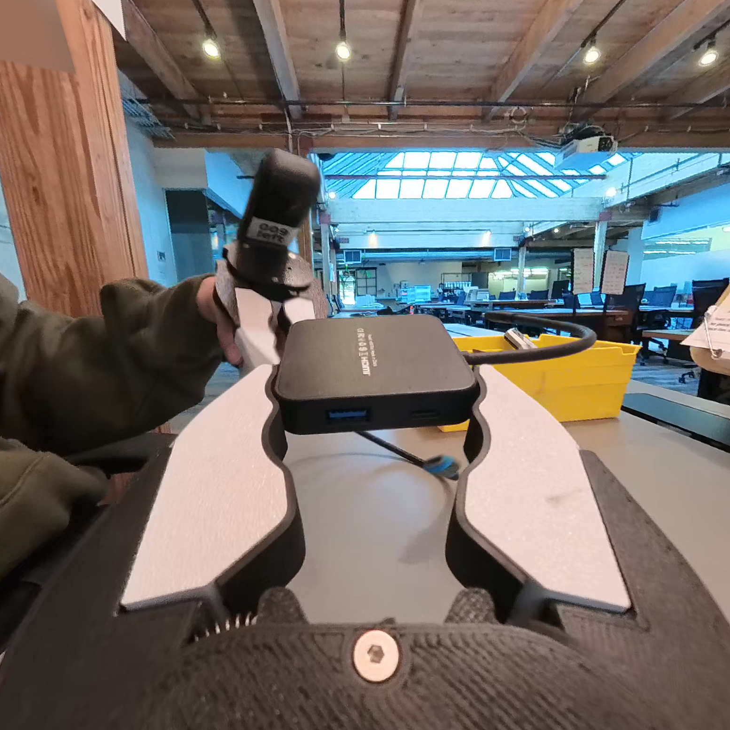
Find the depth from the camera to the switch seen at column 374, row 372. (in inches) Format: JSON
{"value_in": 4.7}
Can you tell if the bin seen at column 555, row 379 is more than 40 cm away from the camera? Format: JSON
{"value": true}
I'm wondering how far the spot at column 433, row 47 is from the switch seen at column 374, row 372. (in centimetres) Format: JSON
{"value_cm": 523.2}
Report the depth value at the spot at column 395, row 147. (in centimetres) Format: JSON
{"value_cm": 519.4}
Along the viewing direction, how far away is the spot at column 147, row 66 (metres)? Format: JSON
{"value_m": 4.344}
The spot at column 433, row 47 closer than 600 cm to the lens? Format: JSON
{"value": true}
